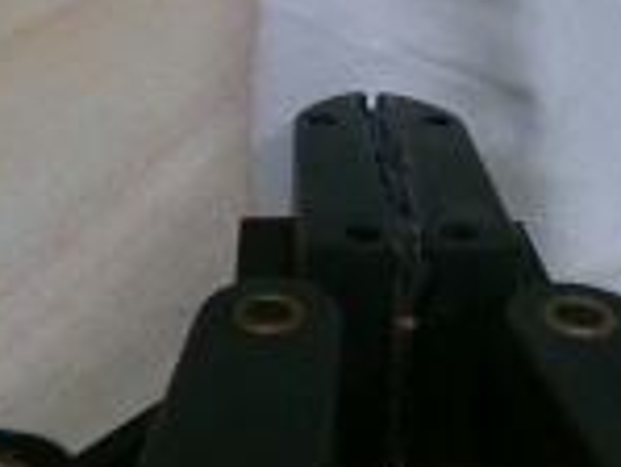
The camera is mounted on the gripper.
<question>Checking: how far is the spot at [272, 235] from my camera right now? (Unit: centimeters) Tell me briefly.</question>
<answer>Around 8.6 cm.</answer>
<question>Tell me how far into the scene the spot at [52, 318] sits, measured from the camera. (Unit: centimeters) Tell me briefly.</question>
<answer>Around 11.1 cm.</answer>
<question>which is nearer, the spot at [385, 419] or the spot at [89, 235]
Answer in a sentence.</question>
<answer>It looks like the spot at [385, 419] is nearer.</answer>
<question>What's the distance to the spot at [581, 198] from the camera position? (Unit: centimeters) Answer in a sentence.</question>
<answer>That's 9.9 cm.</answer>
<question>From where this photo was taken, how far away is the spot at [406, 152]? (Unit: centimeters) Tell me briefly.</question>
<answer>8.9 cm or so.</answer>
